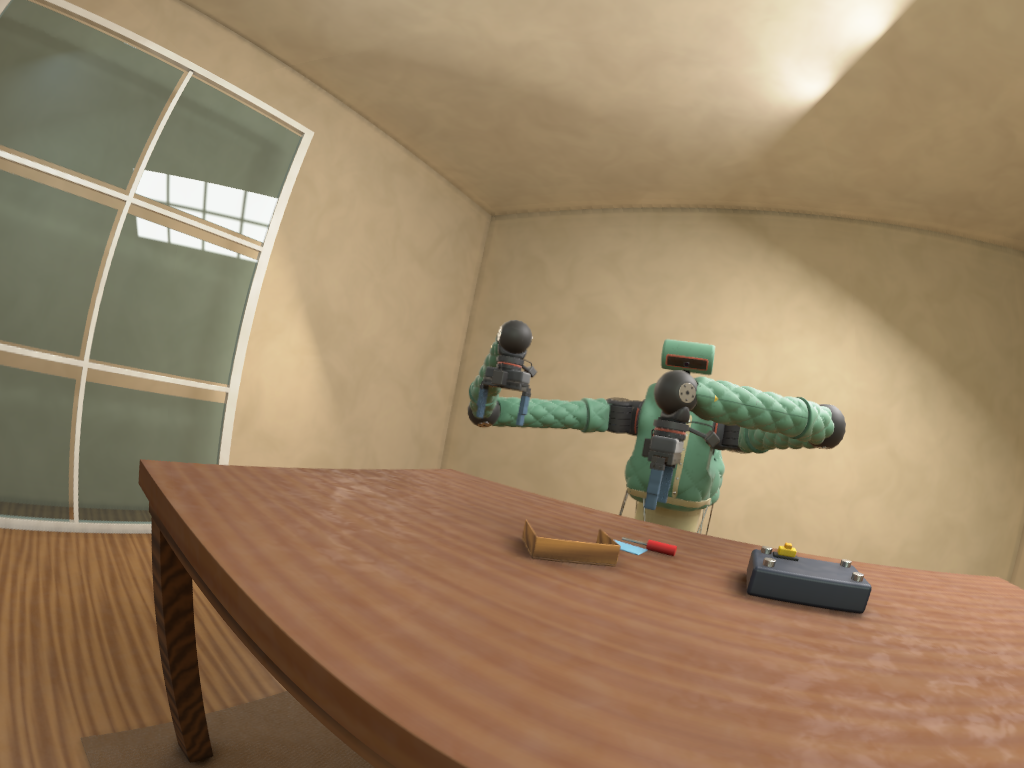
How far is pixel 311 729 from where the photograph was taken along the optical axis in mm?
842

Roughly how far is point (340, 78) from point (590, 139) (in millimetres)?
1766

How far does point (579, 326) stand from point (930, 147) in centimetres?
303.2

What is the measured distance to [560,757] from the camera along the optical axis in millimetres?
223

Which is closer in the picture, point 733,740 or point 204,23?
point 733,740

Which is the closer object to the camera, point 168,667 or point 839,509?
point 168,667

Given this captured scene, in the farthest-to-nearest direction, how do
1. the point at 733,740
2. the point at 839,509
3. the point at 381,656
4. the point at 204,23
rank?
the point at 839,509 > the point at 204,23 > the point at 381,656 > the point at 733,740

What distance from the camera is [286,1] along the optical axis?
1.522m

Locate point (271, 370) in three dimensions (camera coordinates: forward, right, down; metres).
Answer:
(2.514, -1.536, -0.086)

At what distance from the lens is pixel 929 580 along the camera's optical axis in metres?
0.613

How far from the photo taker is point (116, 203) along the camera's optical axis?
4.823ft

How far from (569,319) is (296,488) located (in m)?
3.142

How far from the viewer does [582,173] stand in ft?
10.354

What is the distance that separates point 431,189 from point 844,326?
11.490 ft

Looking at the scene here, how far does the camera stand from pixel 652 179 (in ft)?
9.844

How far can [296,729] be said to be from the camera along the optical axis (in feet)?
2.692

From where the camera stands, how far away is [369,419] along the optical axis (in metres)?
3.301

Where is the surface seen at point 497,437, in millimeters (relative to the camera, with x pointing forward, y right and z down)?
(3867, -128, 474)

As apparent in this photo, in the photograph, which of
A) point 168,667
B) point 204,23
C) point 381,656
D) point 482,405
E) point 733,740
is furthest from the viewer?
point 204,23

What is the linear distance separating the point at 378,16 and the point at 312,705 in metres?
2.741

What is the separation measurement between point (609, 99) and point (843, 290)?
2165 mm

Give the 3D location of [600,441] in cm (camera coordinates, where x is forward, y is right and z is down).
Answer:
(339.2, 69.8, 45.3)

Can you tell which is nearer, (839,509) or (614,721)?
(614,721)
